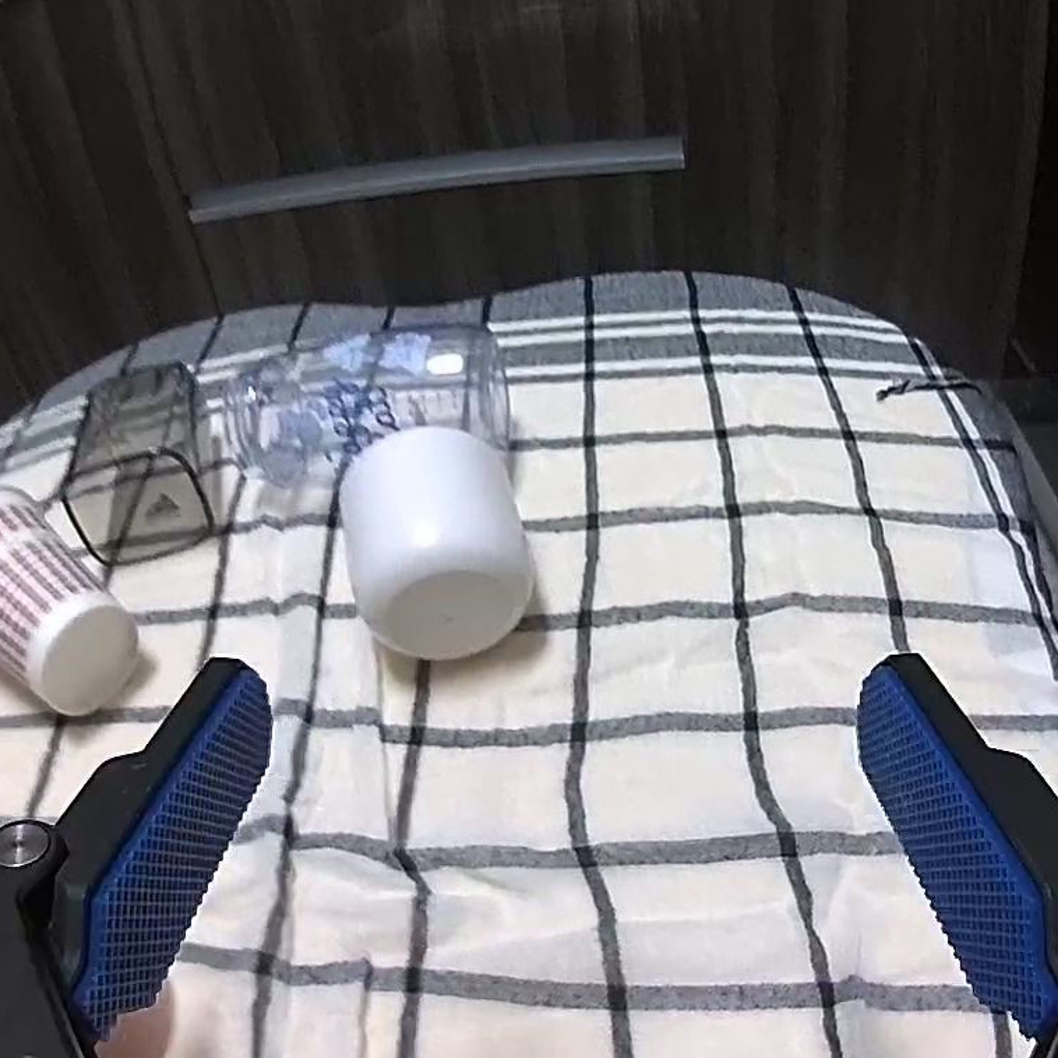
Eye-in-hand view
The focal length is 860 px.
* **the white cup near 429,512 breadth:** 6.3 cm
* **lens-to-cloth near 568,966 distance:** 21.3 cm
